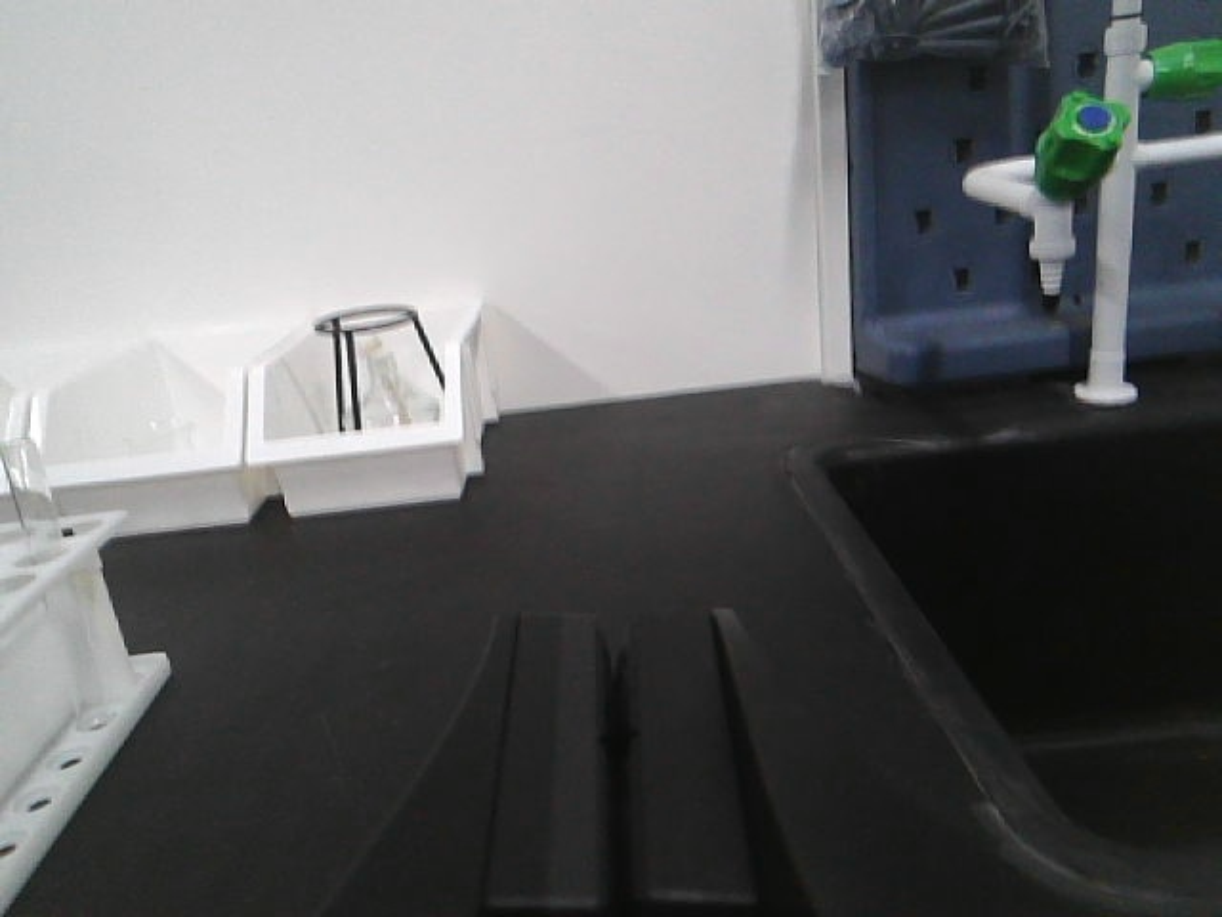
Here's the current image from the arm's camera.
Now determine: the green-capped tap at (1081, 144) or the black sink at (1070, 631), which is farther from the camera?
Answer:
black sink
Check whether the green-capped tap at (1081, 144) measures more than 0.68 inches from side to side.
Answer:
yes
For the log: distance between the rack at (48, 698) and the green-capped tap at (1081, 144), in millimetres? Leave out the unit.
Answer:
581
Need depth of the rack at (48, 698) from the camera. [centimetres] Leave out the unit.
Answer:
42.9
